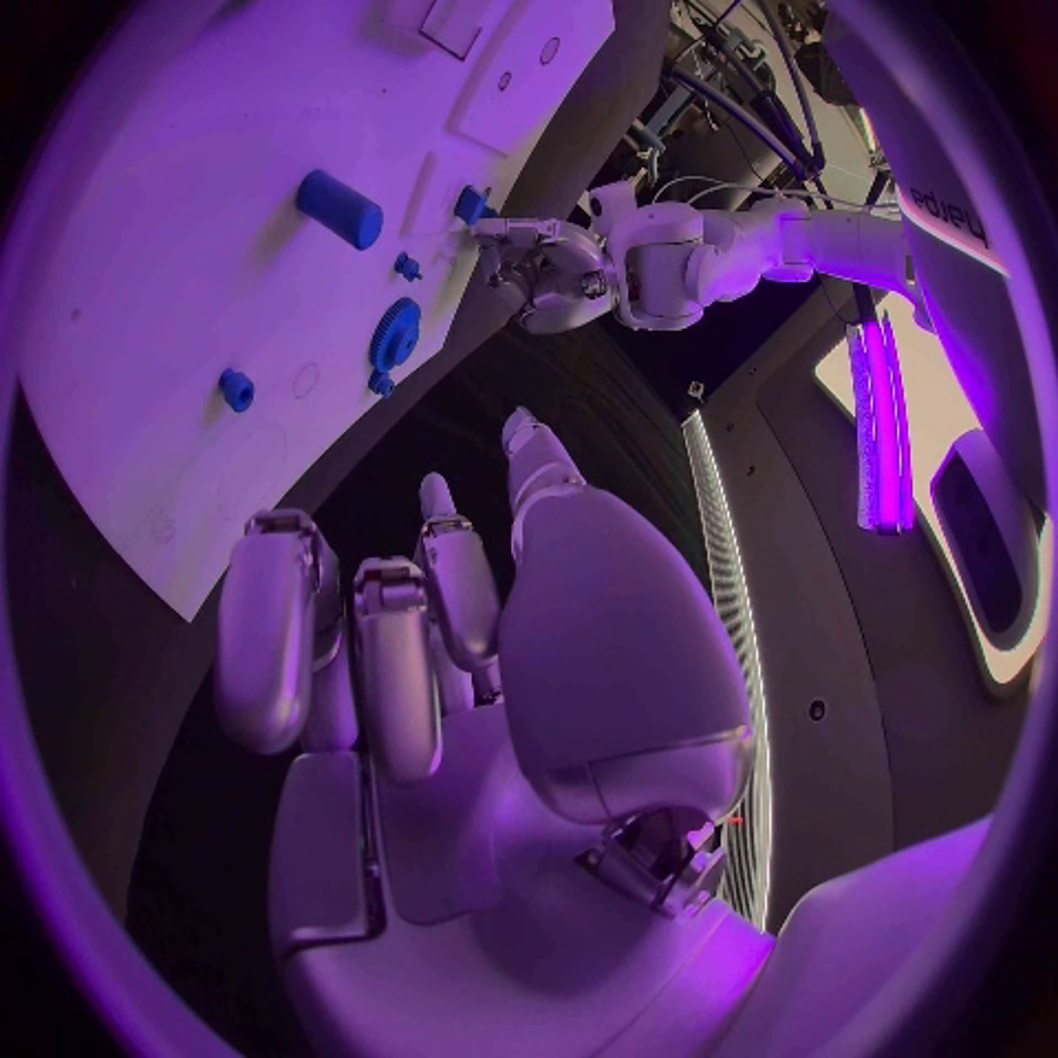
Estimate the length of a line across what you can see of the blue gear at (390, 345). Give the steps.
True size: about 7.7 cm
Opposite edges: (370, 387), (413, 300)
Size in the image = sqrt((413 - 370)^2 + (387 - 300)^2) = 97 px
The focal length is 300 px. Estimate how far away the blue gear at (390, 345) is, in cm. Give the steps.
Distance = focal length * true size / size in the image = 300 * 7.7 / 97 = 23.8 cm
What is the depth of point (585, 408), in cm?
162.7
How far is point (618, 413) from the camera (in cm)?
186.5
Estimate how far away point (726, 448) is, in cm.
207.0
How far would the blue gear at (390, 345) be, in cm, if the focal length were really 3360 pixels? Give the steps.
Distance = focal length * true size / size in the image = 3360 * 7.7 / 97 = 266.7 cm
